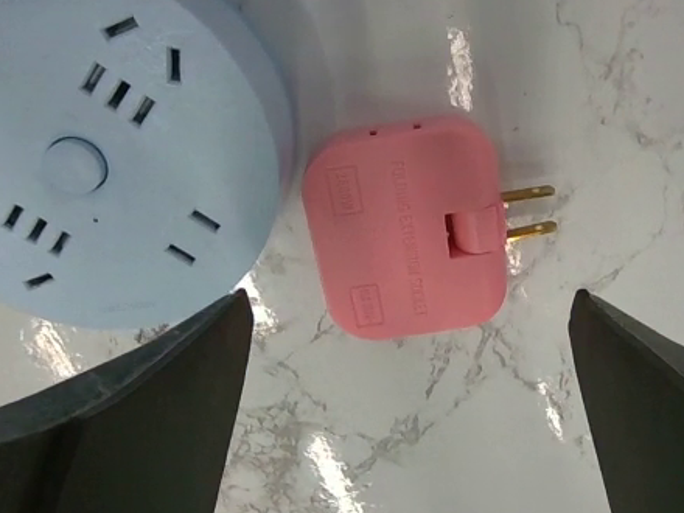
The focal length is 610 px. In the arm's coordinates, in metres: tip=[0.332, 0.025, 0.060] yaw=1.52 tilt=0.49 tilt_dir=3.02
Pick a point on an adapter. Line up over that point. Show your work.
Adapter: pixel (404, 202)
Where the gripper would land: (405, 254)
Error right in the image ≈ 0.000 m
Error up in the image ≈ 0.016 m
Image right, in the arm's axes = (cos(yaw), sin(yaw)) = (cos(1.52), sin(1.52)) = (0.051, 0.999)
Image up, in the arm's axes = (-sin(yaw), cos(yaw)) = (-0.999, 0.051)
Move = error right × image right + error up × image up = 0.000 × (0.051, 0.999) + 0.016 × (-0.999, 0.051) = (-0.016, 0.001) m
Goal = tip + move = (0.332, 0.025) + (-0.016, 0.001) = (0.316, 0.026) m
Distance to move = √((-0.016)² + 0.001²) = 0.016 m
Lined up before moving (within 0.02 m)? 0.016 < 0.02, so yes
